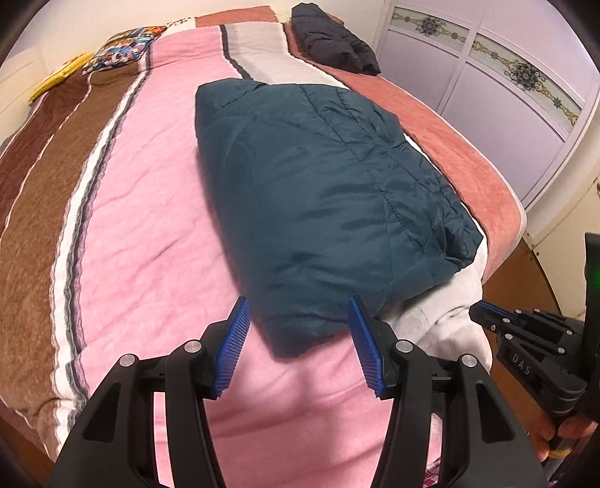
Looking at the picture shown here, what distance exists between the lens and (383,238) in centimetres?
16.8

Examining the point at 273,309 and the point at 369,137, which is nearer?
the point at 273,309

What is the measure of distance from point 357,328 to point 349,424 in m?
0.15

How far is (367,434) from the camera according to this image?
0.16 meters

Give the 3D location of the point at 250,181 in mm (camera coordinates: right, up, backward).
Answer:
(-38, 54, -191)

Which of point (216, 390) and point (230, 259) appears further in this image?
point (230, 259)

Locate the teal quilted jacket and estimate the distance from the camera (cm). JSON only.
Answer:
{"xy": [323, 195], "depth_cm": 17.4}

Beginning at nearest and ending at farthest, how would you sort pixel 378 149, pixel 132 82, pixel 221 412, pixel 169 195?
pixel 221 412
pixel 378 149
pixel 169 195
pixel 132 82

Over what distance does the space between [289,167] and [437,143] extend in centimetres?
57.6

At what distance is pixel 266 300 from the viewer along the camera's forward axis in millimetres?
175

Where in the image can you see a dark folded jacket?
[334,41]

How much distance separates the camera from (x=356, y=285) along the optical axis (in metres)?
0.16

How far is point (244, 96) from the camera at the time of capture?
227 millimetres

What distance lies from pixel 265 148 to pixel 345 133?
77mm

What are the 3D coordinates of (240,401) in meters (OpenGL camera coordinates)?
(-0.047, -0.135, -0.165)

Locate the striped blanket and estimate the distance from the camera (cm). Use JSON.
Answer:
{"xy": [150, 225], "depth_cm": 24.0}

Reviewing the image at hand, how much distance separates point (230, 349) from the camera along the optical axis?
3.17 inches

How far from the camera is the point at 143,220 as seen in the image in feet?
0.80

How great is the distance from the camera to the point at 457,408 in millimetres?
44

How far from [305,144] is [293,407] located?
0.23 m
